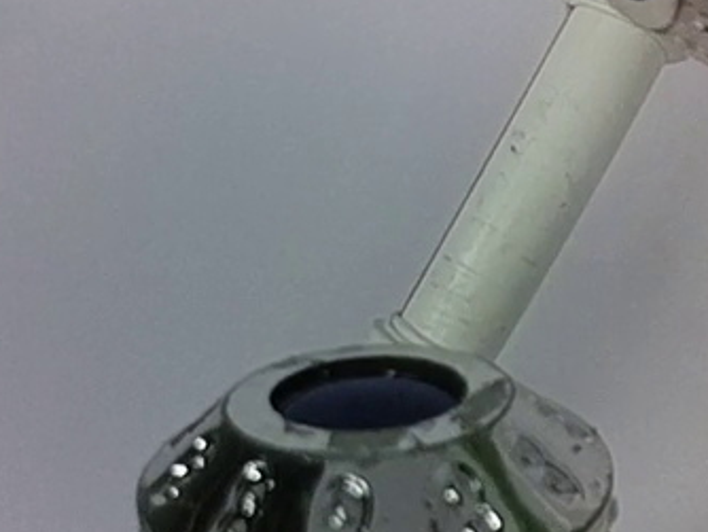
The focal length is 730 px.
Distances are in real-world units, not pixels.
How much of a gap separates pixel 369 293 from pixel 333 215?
0.064 m

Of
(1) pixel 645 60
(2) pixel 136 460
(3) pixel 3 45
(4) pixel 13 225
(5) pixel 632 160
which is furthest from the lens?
(2) pixel 136 460

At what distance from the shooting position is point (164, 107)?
49.5 centimetres

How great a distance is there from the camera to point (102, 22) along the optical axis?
47.7 cm

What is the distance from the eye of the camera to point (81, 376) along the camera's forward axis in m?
0.600

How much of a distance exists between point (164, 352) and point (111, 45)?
0.799 feet

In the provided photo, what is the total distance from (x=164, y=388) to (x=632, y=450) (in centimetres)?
38.7

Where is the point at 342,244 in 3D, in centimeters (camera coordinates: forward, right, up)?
(51.4, -0.8, 1.5)

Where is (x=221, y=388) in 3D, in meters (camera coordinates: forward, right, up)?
(0.579, -0.107, -0.098)

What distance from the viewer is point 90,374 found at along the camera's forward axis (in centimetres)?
59.7

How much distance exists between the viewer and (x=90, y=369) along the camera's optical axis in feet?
1.950

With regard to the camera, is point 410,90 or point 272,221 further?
point 272,221

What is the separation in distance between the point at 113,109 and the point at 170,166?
0.060 meters

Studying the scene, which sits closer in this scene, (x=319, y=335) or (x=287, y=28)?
(x=287, y=28)

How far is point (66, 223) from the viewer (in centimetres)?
54.3

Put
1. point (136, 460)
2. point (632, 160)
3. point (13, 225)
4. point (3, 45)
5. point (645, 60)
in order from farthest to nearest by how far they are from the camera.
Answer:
point (136, 460), point (13, 225), point (3, 45), point (632, 160), point (645, 60)

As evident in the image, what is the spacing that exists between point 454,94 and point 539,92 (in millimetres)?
325

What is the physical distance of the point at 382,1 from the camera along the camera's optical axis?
1.457ft

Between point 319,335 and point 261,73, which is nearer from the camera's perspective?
point 261,73

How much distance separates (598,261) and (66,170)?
39.6cm

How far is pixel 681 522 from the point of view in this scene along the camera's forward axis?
56.5 cm

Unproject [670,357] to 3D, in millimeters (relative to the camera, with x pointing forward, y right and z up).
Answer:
(509, 237, -67)

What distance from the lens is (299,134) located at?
488mm
